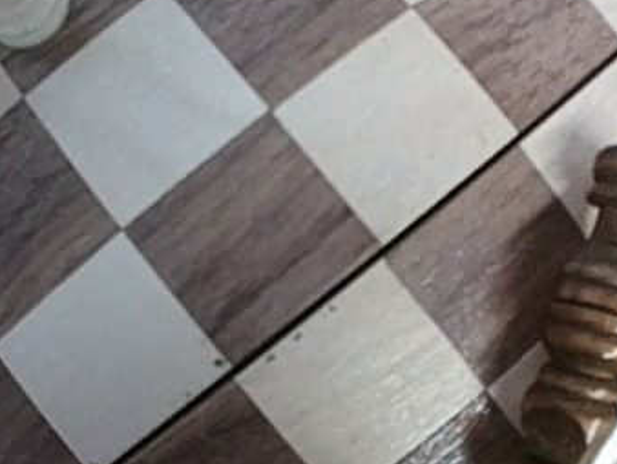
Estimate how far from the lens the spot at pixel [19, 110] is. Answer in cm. approx. 9.6 cm
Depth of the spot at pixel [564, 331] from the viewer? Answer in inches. approx. 3.4 in
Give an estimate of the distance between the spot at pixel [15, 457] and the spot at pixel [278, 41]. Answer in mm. approx. 84 mm
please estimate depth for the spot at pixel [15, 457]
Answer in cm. approx. 9.2 cm
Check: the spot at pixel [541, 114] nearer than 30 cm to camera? yep
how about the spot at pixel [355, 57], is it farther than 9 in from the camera nope
